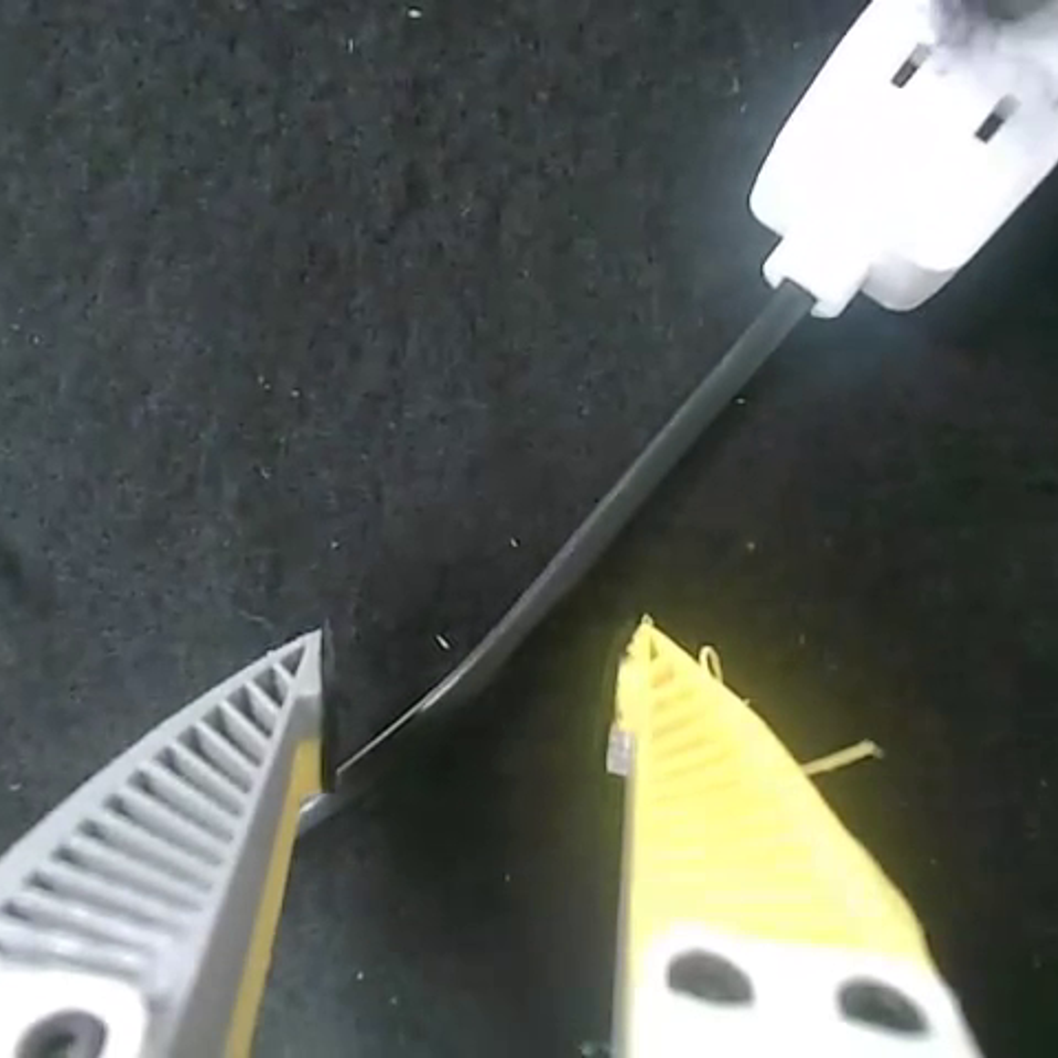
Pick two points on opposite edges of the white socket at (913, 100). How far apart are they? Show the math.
Physical size: about 3.1 cm
Opposite edges: (841, 42), (1028, 193)
Size in the image = sqrt((1028 - 841)^2 + (193 - 42)^2) = 240 px
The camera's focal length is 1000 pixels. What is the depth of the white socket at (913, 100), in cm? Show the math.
Depth = focal length * physical size / size in the image = 1000 * 3.1 / 240 = 12.9 cm
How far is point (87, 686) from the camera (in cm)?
14.2
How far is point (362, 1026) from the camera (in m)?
0.131
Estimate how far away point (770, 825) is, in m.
0.091
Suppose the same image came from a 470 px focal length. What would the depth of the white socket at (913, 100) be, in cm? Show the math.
Depth = focal length * physical size / size in the image = 470 * 3.1 / 240 = 6.1 cm
